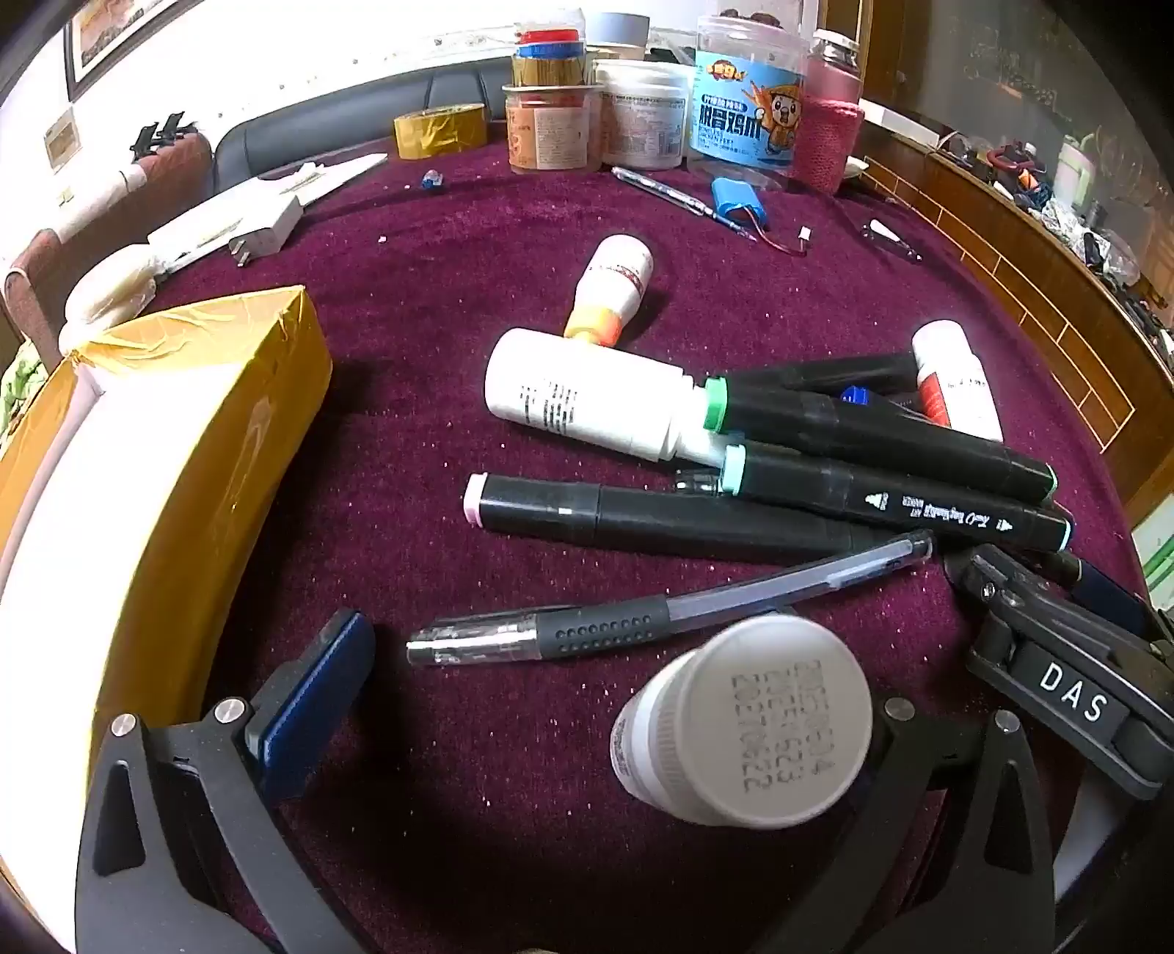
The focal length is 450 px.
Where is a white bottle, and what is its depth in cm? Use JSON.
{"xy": [613, 398], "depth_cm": 12.5}
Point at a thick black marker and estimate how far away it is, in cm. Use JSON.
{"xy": [760, 472], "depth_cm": 11.0}
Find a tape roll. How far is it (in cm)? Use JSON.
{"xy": [425, 133], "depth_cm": 36.0}
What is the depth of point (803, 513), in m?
0.113
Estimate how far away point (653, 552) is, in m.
0.120
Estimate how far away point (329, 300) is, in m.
0.204
